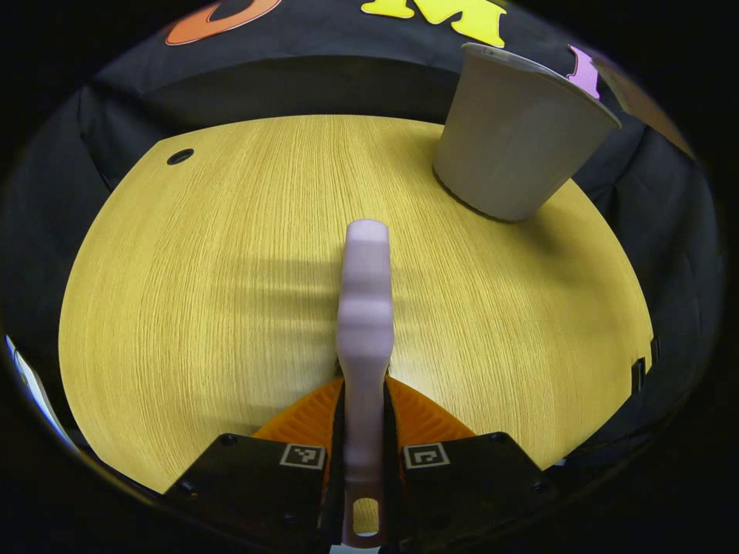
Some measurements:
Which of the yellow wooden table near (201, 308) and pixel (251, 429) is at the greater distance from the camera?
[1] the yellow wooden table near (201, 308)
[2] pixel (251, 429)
1
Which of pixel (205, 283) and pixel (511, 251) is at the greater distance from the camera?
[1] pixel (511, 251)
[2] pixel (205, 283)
1
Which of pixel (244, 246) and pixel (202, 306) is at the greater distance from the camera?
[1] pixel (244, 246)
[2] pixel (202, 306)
1
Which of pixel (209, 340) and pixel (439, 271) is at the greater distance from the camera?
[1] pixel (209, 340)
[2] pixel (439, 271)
2
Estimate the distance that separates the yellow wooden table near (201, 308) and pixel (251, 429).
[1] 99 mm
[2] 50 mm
1
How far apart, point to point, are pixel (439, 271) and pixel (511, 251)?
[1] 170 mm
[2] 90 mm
2
